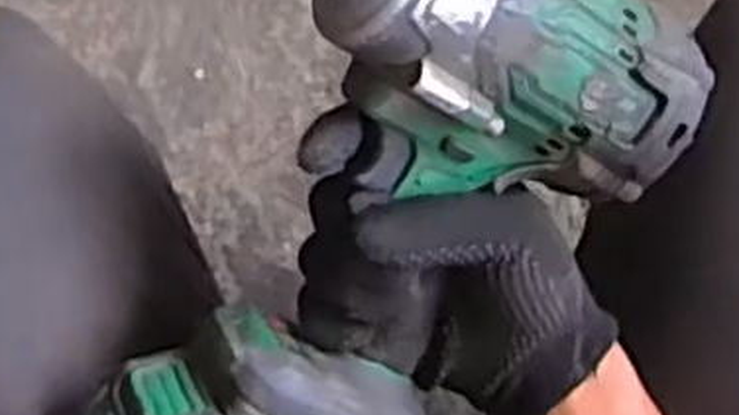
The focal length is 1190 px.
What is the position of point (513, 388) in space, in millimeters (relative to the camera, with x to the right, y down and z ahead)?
(57, 72, 472)

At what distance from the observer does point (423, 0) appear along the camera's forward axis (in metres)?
0.378

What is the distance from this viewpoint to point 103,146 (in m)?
0.541

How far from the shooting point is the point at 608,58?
413 mm

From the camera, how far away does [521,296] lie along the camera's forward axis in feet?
1.443

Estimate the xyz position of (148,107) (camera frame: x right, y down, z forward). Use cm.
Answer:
(-15.8, -7.2, 84.9)

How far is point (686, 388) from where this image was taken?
0.493 m

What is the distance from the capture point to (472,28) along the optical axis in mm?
386

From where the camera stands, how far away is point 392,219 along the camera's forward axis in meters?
0.419

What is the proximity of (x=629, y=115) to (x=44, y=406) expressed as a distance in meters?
0.268

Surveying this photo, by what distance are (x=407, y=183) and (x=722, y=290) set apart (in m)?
0.146

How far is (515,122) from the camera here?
417mm

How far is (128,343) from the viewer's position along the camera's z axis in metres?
0.529

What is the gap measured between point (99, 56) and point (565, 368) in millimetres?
502

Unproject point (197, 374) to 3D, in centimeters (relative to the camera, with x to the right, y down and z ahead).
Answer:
(-6.6, 6.4, 45.0)

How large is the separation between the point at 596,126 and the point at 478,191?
48 mm

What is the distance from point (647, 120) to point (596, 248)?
14.8 cm

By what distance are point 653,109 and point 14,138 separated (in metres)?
0.273
